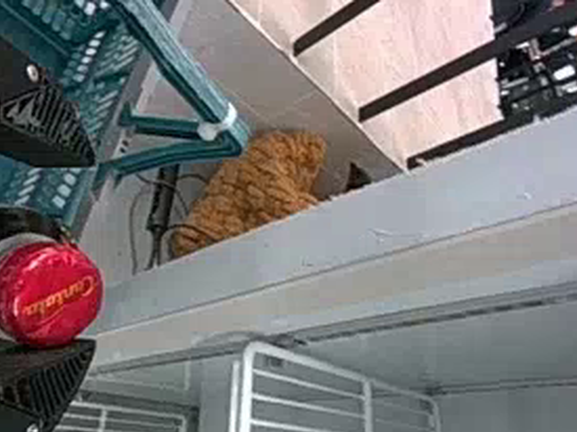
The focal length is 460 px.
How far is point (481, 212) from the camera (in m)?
0.186
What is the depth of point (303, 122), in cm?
118.2
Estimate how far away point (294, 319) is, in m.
0.304
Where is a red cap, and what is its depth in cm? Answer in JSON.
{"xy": [45, 282], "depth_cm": 14.6}
